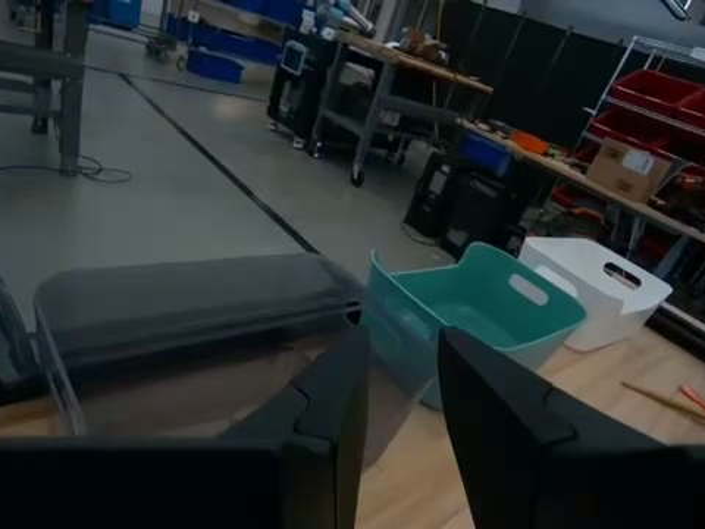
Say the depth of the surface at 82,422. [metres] 0.192 m
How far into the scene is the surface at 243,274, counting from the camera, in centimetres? 32.1 cm
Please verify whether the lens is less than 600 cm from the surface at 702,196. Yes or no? Yes
